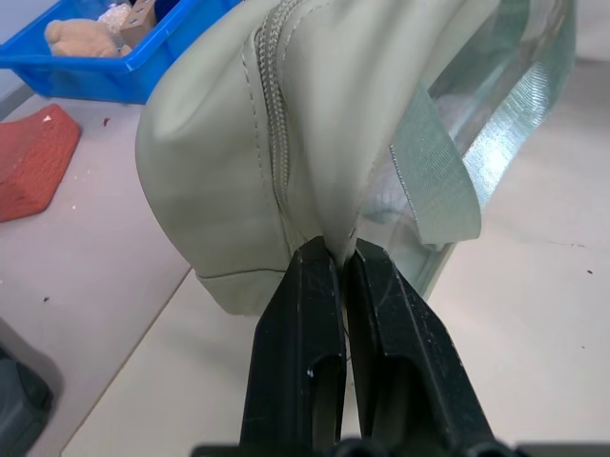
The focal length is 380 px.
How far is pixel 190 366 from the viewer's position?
22.3 centimetres

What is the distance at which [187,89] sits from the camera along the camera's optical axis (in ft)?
0.34

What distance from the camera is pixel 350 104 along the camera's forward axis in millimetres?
80

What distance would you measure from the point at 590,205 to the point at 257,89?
21.7 cm

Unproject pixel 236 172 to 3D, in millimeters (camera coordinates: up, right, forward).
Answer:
(17, -19, 108)

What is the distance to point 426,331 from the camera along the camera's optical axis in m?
0.06

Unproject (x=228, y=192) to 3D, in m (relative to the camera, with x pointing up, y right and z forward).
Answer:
(0.012, -0.023, 0.113)

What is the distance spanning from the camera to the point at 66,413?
227 millimetres

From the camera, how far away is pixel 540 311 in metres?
0.19

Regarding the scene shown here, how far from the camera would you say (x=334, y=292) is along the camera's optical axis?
0.228ft

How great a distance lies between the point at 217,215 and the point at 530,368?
0.530 feet

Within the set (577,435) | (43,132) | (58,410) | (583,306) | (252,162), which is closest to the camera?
(252,162)

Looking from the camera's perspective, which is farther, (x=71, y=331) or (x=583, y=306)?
(x=71, y=331)

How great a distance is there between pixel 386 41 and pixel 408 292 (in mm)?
55

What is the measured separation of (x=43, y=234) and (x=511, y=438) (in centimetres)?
37.6

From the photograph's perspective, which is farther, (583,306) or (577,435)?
(583,306)

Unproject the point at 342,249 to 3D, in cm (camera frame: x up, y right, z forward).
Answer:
(-0.4, 0.8, 8.2)

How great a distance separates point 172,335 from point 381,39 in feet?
0.71

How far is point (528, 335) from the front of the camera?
184 mm

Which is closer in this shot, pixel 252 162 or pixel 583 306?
pixel 252 162

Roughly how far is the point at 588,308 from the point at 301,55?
0.19m

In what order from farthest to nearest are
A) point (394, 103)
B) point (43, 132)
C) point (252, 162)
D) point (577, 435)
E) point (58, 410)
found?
point (43, 132)
point (58, 410)
point (577, 435)
point (252, 162)
point (394, 103)

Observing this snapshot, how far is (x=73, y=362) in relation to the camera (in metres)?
0.25
